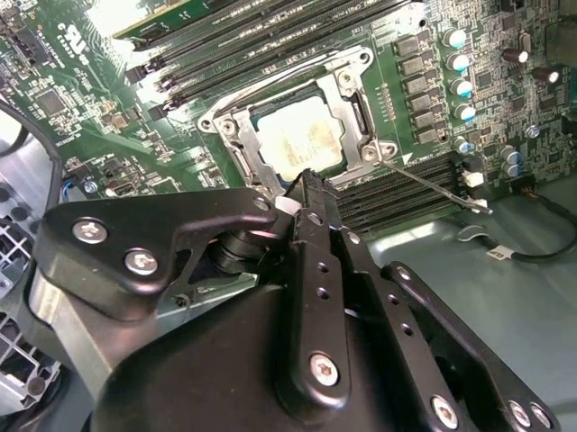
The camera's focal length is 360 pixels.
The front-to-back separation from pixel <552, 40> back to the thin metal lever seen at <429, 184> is 45 mm.
